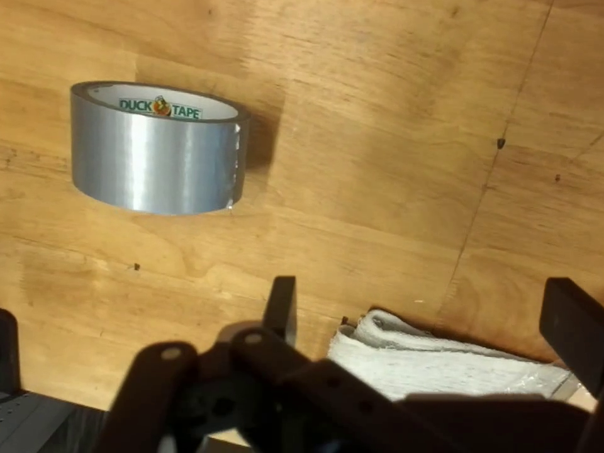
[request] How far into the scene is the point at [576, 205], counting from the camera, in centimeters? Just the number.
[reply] 27.8
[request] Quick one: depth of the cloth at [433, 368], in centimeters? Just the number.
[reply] 32.9
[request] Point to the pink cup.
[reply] Can't see any pink cup.
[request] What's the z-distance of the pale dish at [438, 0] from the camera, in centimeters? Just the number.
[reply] Pale dish not visible.
